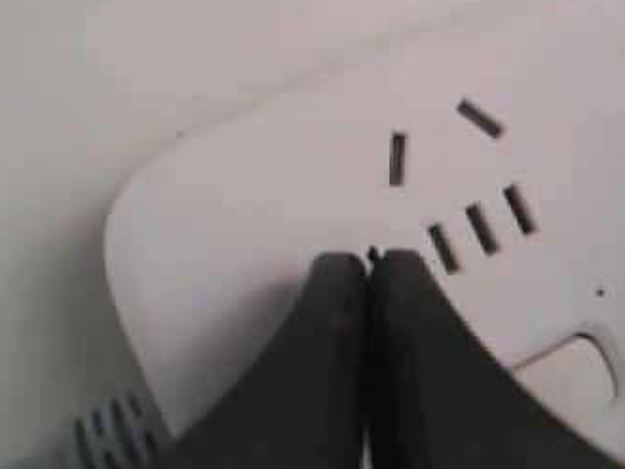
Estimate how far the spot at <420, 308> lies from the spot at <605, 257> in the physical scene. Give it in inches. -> They're about 1.9 in apart.
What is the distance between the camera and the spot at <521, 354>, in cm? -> It's 13.6 cm away.
